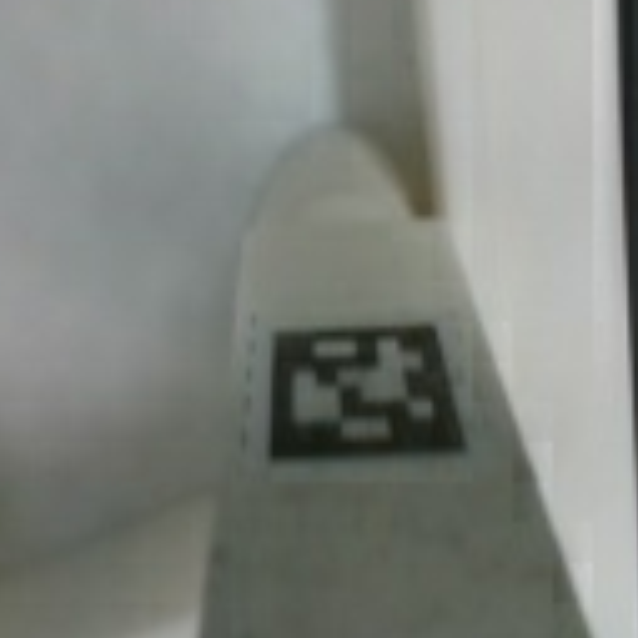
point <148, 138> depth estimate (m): 0.144
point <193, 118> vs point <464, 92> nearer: point <464, 92>
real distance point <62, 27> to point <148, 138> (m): 0.018
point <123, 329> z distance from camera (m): 0.150
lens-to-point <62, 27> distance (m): 0.140
